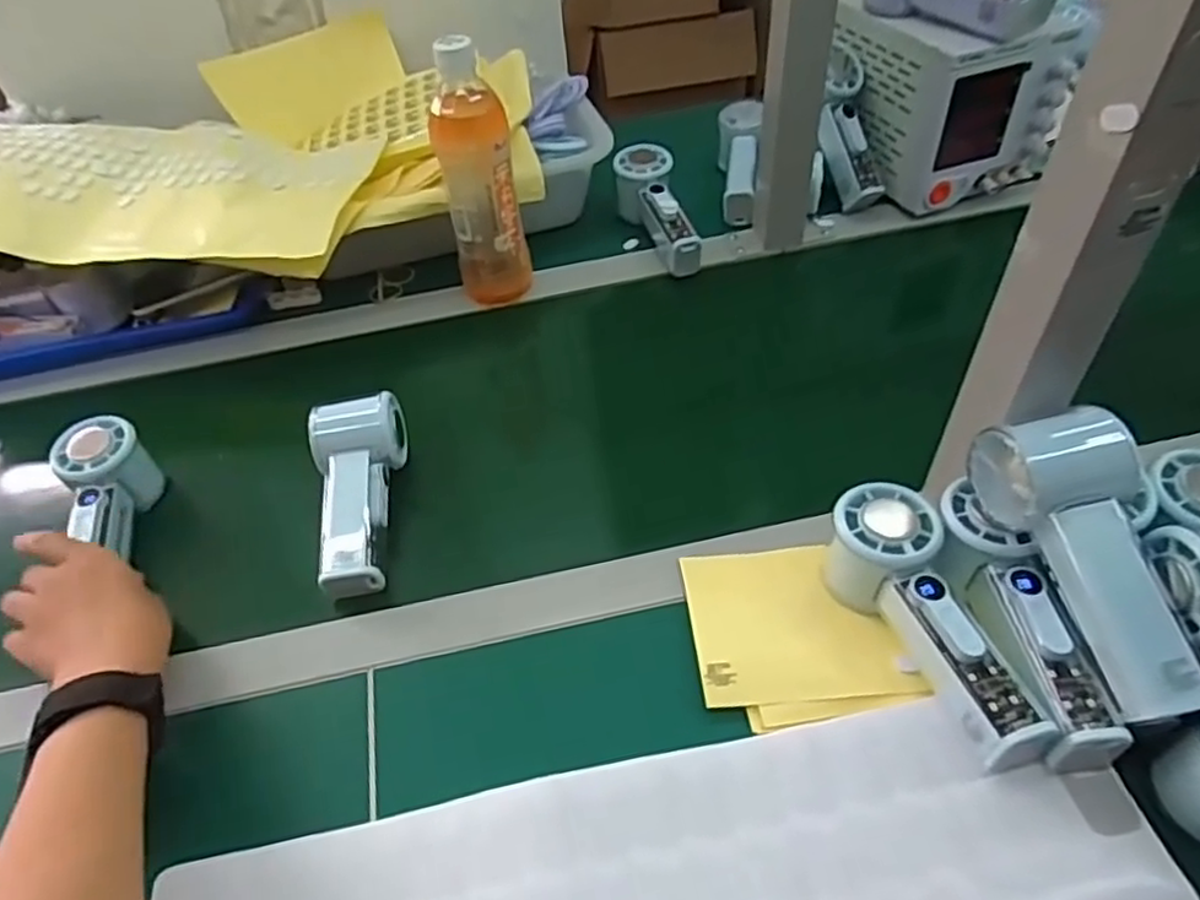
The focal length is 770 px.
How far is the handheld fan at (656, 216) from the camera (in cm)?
75.7
